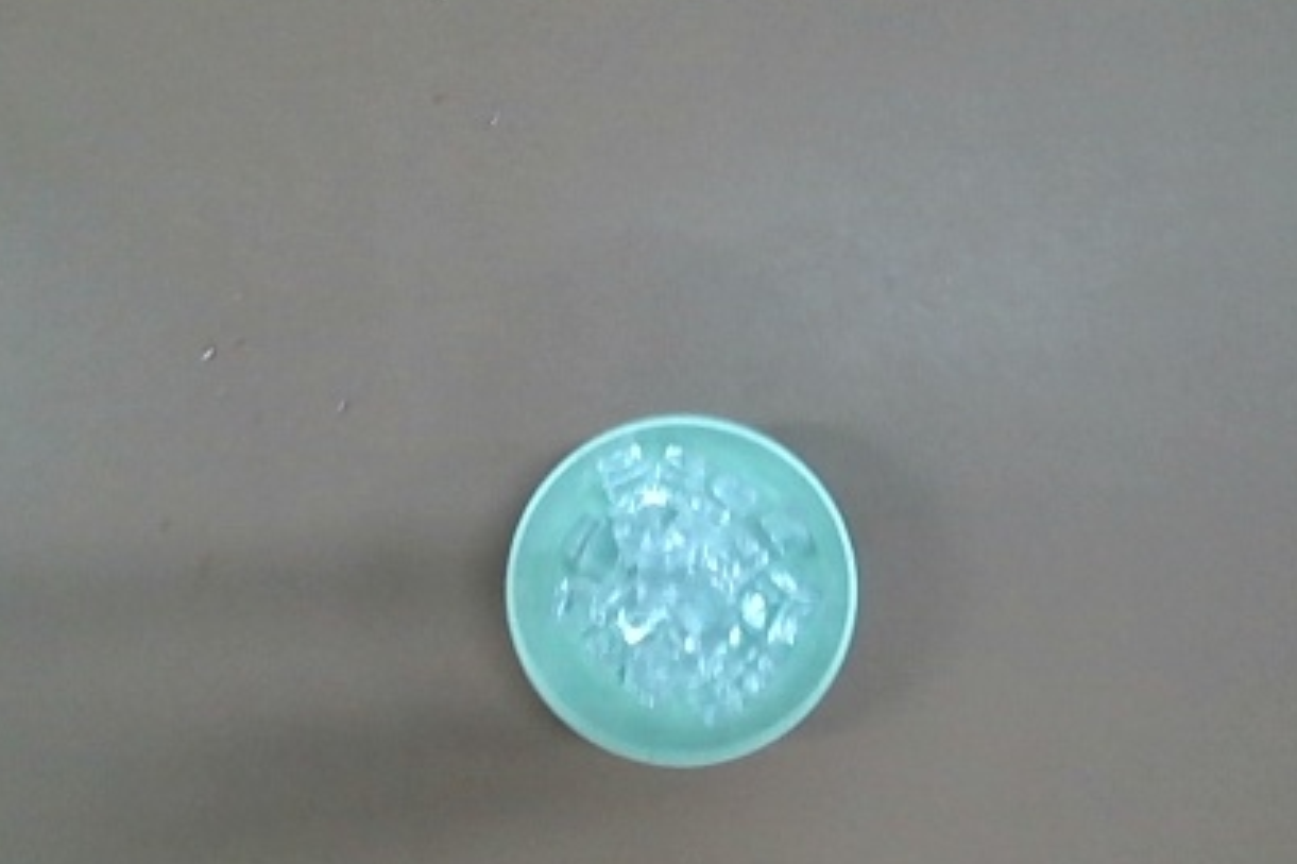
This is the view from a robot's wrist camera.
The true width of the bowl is 0.137 m.
